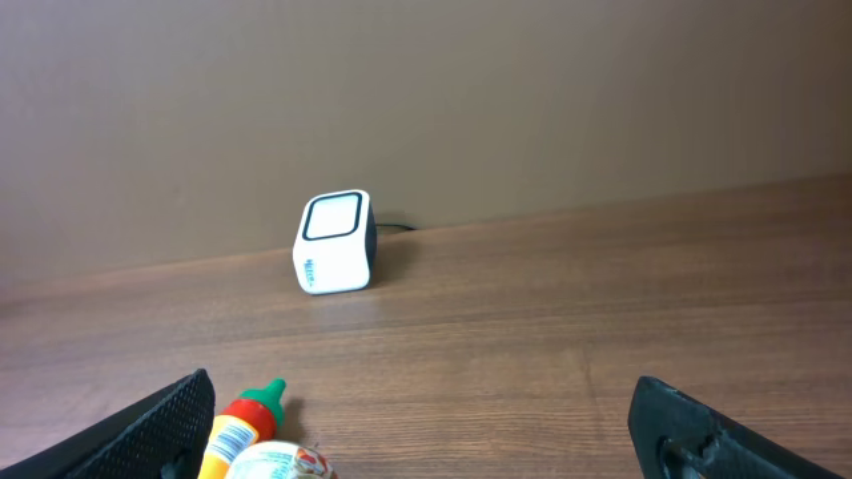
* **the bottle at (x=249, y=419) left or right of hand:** Left.
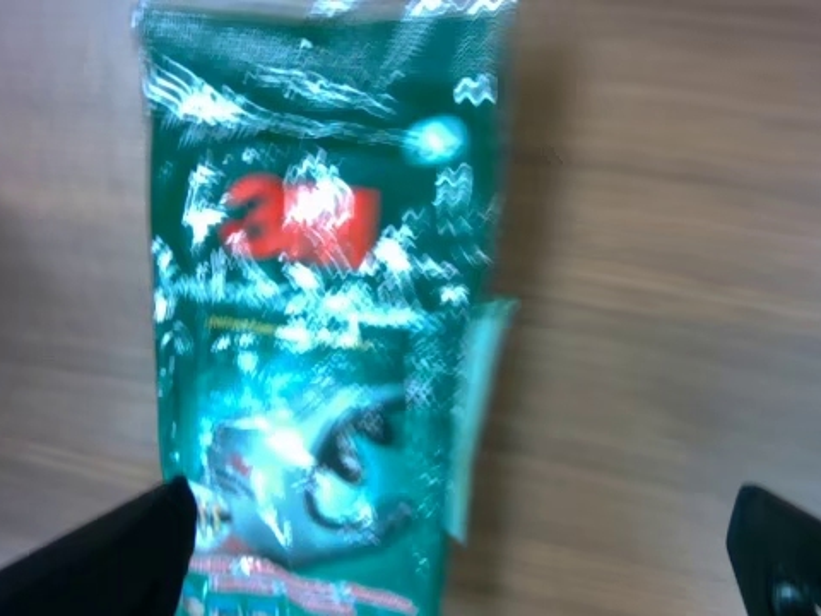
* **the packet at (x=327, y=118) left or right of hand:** Left.
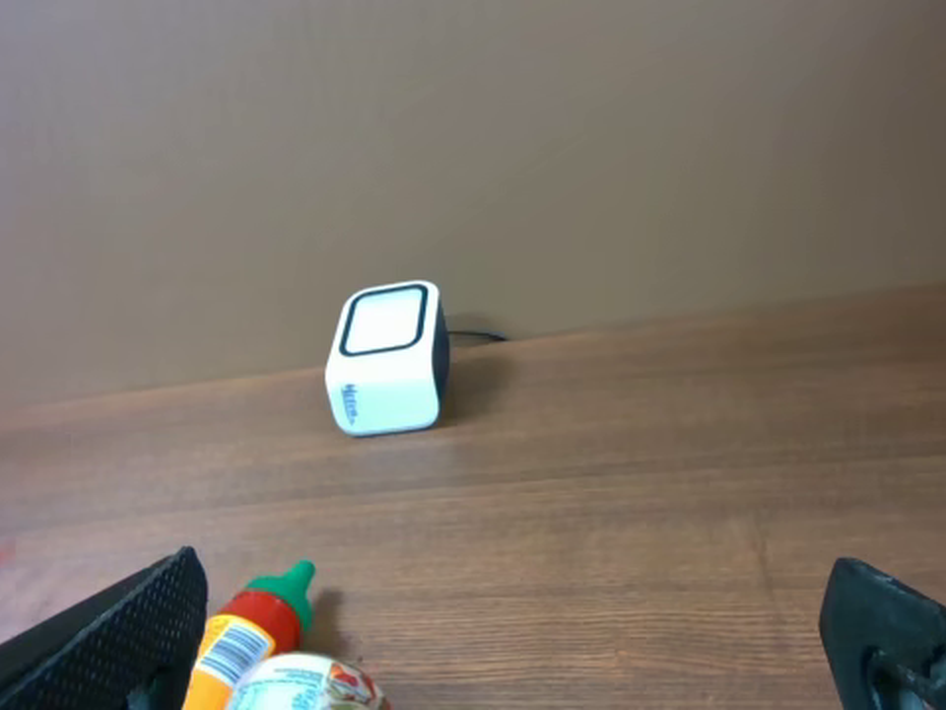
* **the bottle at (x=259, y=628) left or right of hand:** Left.
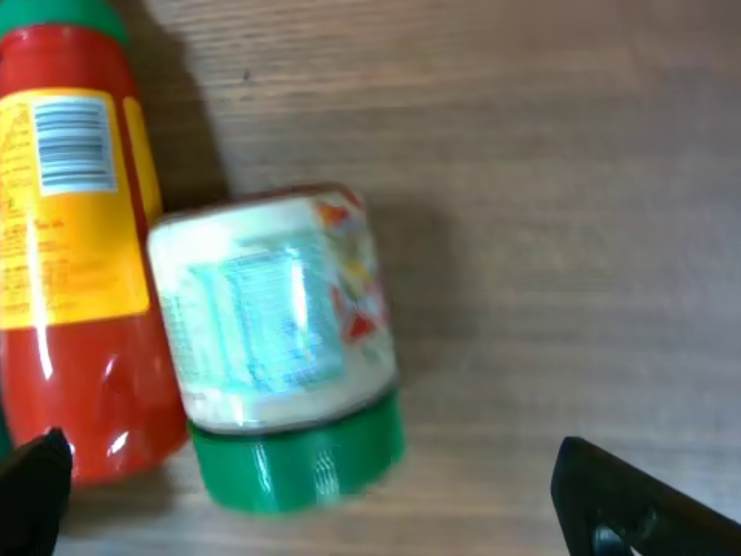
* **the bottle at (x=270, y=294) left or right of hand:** Left.
